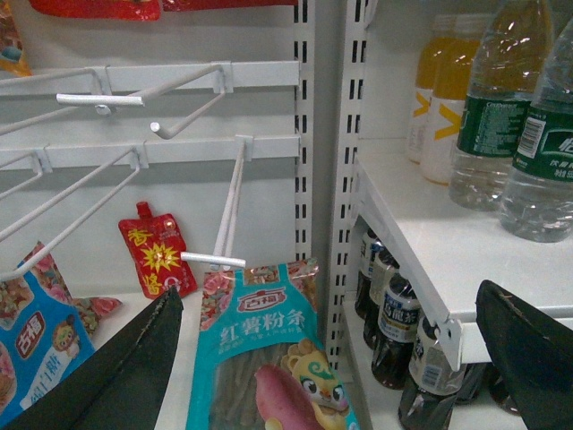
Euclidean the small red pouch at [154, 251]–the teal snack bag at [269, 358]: 26.9 cm
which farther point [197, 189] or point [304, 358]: point [197, 189]
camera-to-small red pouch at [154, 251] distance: 58.3 cm
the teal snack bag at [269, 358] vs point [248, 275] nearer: the teal snack bag at [269, 358]
